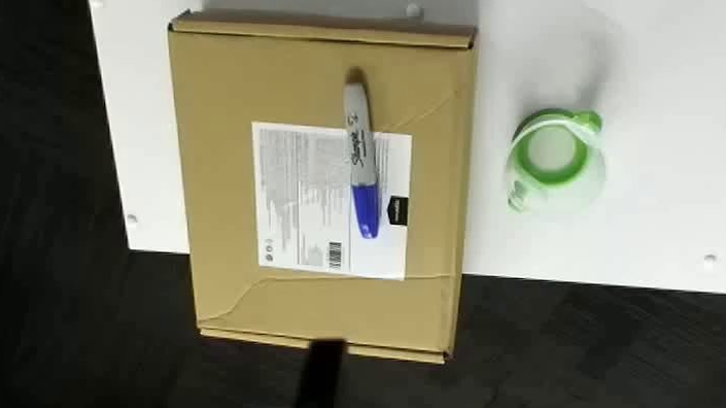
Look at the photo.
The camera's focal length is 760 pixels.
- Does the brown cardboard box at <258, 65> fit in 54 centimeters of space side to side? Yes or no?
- yes
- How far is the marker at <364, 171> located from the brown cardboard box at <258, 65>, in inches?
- approx. 5 inches
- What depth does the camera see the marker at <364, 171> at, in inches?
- approx. 26 inches
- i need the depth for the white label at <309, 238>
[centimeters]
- approx. 69 centimeters
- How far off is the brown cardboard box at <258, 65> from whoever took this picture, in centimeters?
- approx. 62 centimeters
